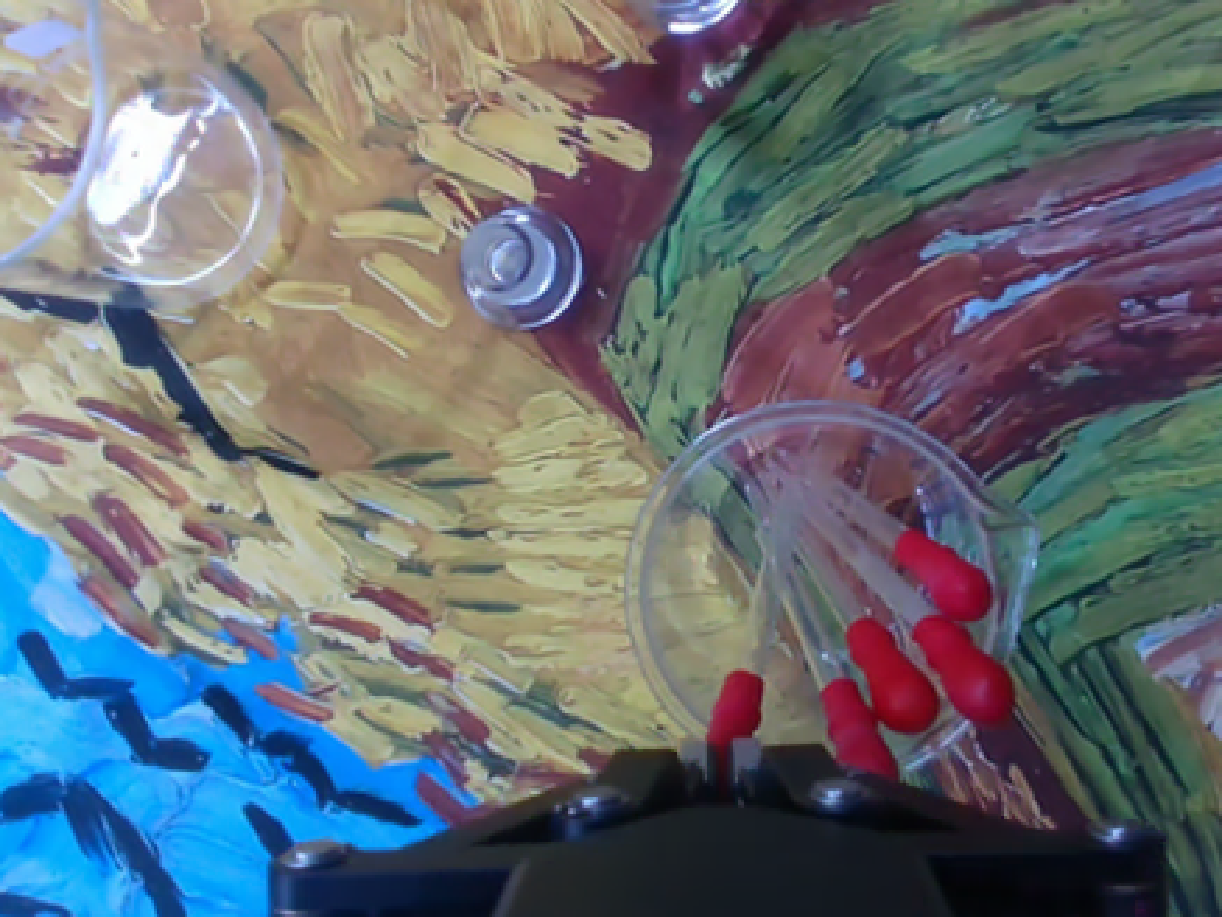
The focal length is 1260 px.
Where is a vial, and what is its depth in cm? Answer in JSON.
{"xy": [518, 255], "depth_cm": 38.7}
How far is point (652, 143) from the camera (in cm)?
38.8
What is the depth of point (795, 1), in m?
0.385
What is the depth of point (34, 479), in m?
0.403
